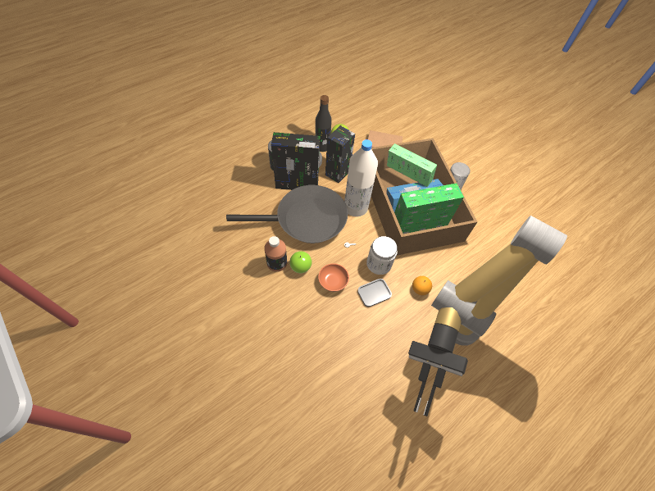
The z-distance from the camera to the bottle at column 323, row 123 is 4.7 feet.
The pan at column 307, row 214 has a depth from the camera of 4.6 feet.
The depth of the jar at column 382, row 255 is 3.9 feet.
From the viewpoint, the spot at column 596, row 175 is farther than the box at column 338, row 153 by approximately 0.7 feet.
